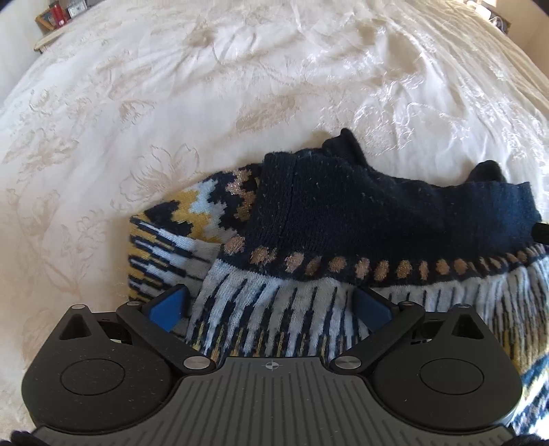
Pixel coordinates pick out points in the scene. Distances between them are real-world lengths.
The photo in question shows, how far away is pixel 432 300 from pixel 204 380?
13.7 centimetres

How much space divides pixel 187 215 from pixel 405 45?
14.99 inches

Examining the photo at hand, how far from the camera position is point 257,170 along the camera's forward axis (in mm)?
168

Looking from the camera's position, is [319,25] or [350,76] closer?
[350,76]

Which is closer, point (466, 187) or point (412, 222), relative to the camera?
point (412, 222)

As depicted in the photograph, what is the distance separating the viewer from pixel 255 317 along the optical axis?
0.417ft

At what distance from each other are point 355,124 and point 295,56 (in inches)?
4.82

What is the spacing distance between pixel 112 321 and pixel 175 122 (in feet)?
0.55

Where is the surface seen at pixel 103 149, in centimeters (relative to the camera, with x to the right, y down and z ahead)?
(-14.6, -6.9, 17.9)

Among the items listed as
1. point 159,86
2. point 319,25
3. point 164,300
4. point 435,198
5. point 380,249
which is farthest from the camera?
point 319,25

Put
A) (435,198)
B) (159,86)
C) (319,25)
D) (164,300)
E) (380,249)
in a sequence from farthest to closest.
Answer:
(319,25), (159,86), (435,198), (380,249), (164,300)

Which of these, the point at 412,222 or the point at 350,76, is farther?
the point at 350,76

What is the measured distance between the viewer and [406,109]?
0.20 meters

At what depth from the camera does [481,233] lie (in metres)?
0.15

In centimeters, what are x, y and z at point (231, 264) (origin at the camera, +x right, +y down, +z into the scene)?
(-2.2, 1.9, 13.6)

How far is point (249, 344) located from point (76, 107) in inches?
12.15

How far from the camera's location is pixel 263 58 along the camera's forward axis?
0.23 meters

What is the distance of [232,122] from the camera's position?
0.19 metres

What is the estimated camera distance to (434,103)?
0.706ft

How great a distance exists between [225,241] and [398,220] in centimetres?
10.7

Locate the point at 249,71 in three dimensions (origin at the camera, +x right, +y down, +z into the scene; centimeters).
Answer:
(-2.2, -15.7, 22.0)

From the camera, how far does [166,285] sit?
13.3 centimetres

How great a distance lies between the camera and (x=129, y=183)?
0.546ft
